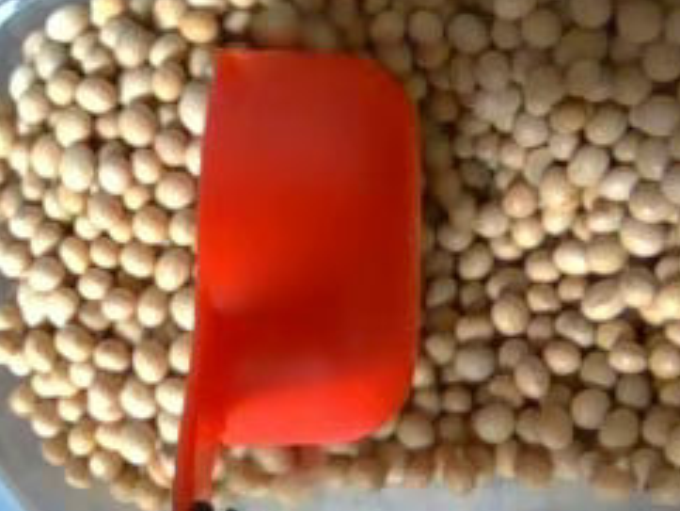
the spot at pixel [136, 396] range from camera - 16.0 cm.
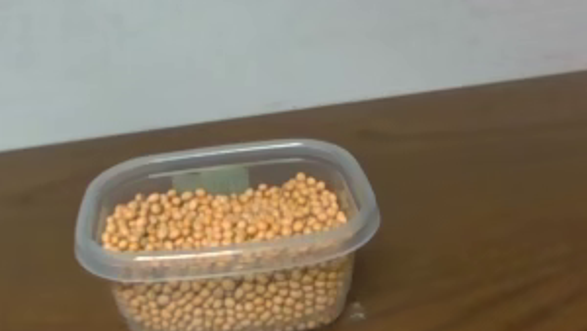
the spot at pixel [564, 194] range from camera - 46.5 cm.
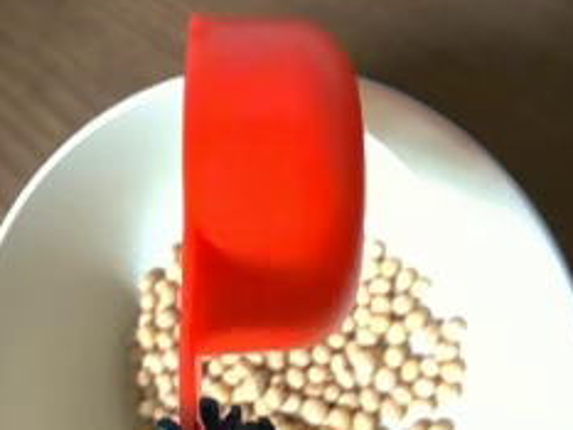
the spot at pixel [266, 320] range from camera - 11.2 cm.
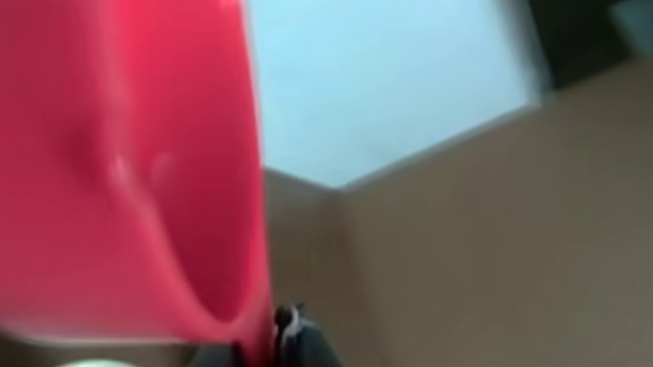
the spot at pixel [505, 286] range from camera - 98.6 cm.
